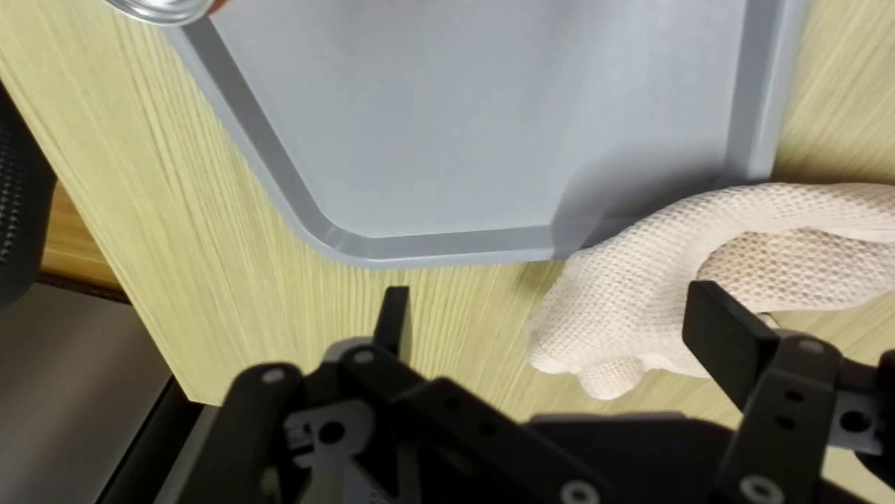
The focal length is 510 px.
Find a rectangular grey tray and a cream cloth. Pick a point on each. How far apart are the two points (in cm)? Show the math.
Rectangular grey tray: at (464, 131), depth ≈ 30.5 cm
Cream cloth: at (791, 242), depth ≈ 30.5 cm
Gap in the image plane ≈ 20.6 cm
Depth gap = 30.5 - 30.5 = 0.0 cm
Total distance = √(gap in the image plane² + depth gap²) = √(20.6² + 0.0²) = 20.6 cm
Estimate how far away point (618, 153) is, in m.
0.30
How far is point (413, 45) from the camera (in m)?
0.27
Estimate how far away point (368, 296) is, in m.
0.45
